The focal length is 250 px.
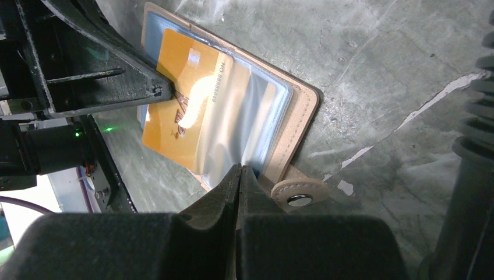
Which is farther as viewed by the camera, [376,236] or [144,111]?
[144,111]

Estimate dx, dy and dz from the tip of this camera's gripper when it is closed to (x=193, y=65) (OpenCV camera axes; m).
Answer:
(-0.030, -0.064, 0.008)

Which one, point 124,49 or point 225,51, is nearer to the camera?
point 225,51

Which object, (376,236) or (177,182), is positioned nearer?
(376,236)

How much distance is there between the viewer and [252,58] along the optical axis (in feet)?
0.447

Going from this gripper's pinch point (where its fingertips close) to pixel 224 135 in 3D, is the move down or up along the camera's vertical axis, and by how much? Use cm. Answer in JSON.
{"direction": "up", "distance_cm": 2.1}

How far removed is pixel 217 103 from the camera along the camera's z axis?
153 millimetres

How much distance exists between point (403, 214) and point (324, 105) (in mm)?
55

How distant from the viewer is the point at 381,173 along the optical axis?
0.342 ft

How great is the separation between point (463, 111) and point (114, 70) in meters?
0.184

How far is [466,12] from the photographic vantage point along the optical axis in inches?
3.03

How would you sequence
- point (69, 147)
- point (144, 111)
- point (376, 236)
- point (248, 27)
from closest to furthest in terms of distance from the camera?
point (376, 236)
point (248, 27)
point (144, 111)
point (69, 147)

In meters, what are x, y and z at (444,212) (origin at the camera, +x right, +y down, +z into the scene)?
(0.071, 0.027, 0.092)

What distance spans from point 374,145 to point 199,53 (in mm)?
110

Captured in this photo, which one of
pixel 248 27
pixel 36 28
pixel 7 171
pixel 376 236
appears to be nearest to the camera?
pixel 376 236

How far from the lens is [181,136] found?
0.581 ft

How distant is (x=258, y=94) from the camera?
0.437 ft

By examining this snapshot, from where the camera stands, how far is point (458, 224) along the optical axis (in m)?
0.065

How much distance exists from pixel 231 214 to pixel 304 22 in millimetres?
89

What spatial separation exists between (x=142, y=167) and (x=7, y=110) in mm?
133

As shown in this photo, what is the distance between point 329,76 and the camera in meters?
0.111

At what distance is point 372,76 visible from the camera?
9.9 centimetres

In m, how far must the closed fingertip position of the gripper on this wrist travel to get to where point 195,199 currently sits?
0.079

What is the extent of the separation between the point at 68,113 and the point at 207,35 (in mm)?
105

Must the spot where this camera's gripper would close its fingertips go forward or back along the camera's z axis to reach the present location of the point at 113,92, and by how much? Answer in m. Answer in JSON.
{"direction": "forward", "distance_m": 0.022}

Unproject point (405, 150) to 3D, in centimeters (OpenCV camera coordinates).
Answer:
(5.9, 0.4, 9.6)

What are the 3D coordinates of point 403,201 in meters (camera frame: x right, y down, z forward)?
(0.061, 0.025, 0.100)
